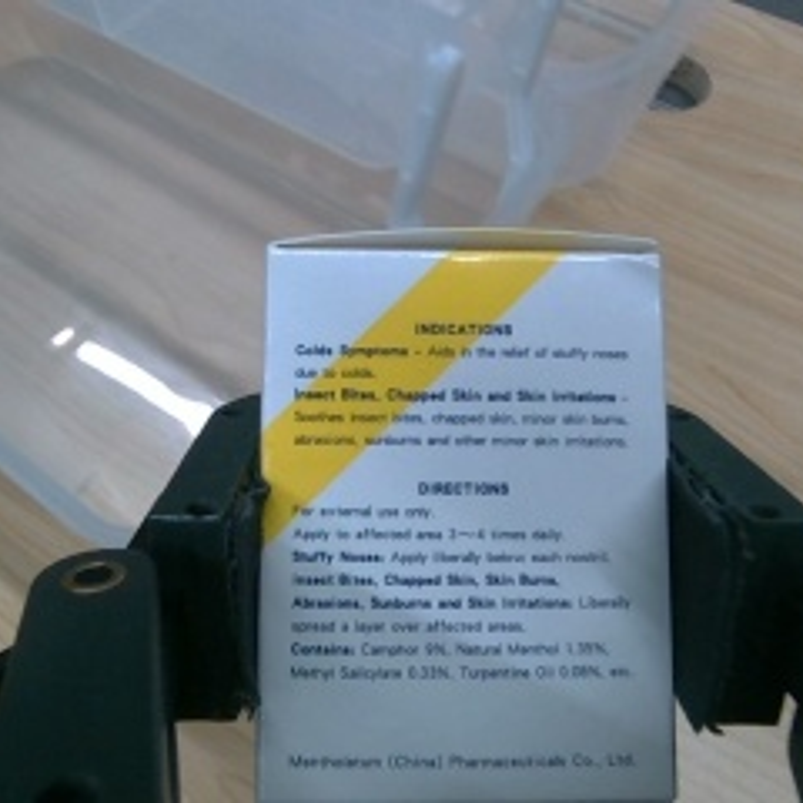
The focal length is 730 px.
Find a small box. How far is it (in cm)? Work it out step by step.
Location: (466, 577)
Edges: (267, 517), (665, 514)
Size in the image = √((665 − 267)² + (517 − 514)²) = 398 px
Physical size ≈ 4.5 cm
Distance = focal length × physical size / size in the image = 730 × 4.5 / 398 = 8.3 cm
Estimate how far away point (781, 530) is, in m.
0.069
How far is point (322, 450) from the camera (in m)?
0.083
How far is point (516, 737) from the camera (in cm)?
7.9
